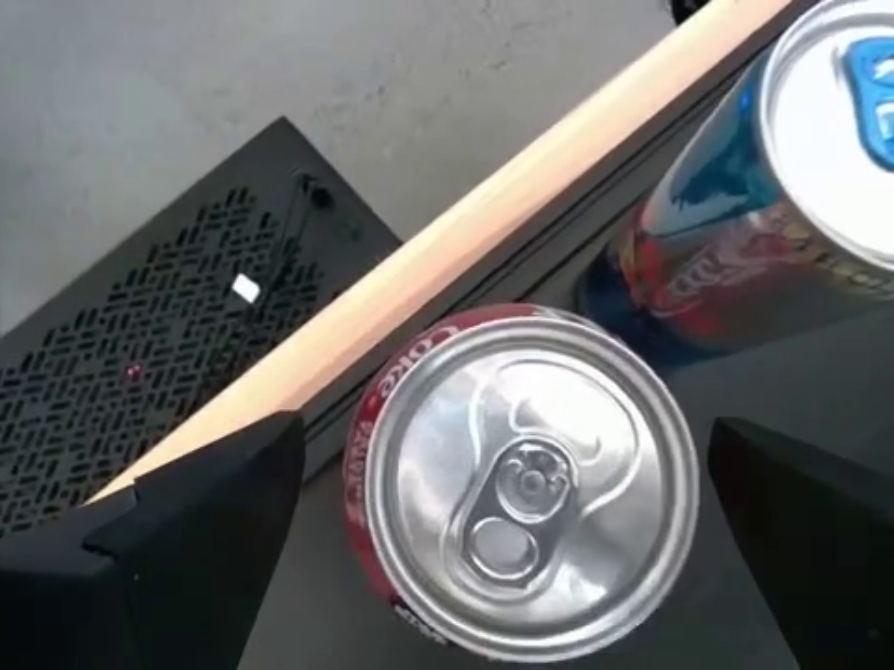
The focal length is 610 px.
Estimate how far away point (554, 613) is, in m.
0.096
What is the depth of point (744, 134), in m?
0.104
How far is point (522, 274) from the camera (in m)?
0.219
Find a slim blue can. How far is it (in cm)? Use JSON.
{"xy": [880, 151], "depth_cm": 9.7}
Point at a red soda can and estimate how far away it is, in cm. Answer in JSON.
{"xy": [518, 488], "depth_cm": 9.9}
